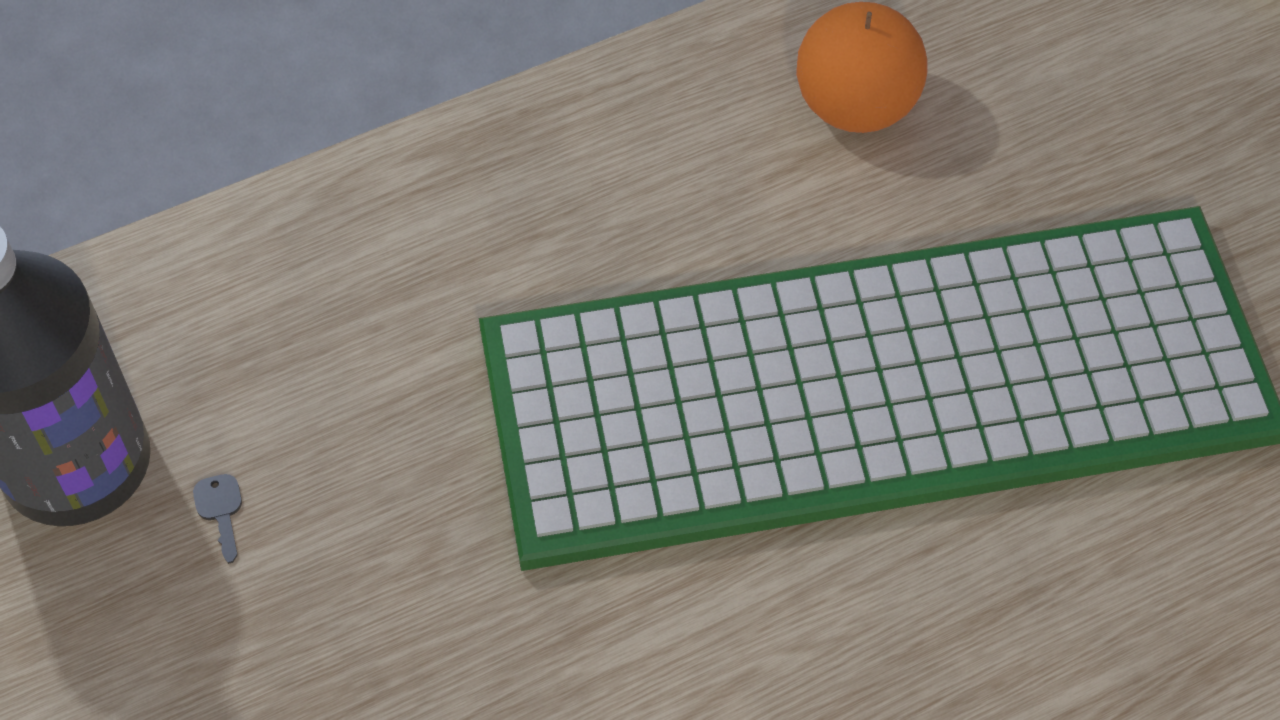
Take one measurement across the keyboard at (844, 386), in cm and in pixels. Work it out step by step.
Real span ≈ 35.7 cm
Opposite edges: (499, 444), (1246, 320)
Span in pixels = √((1246 - 499)² + (444 - 320)²) = 757 px
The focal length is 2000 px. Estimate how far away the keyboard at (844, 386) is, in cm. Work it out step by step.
Distance from the camera = focal length · real span / span in pixels = 2000 · 35.7 / 757 = 94.3 cm
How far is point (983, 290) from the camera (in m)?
0.953
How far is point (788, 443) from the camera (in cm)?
91.0
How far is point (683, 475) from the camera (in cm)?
90.5
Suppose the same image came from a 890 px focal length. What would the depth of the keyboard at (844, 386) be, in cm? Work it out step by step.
Distance from the camera = focal length · real span / span in pixels = 890 · 35.7 / 757 = 42.0 cm
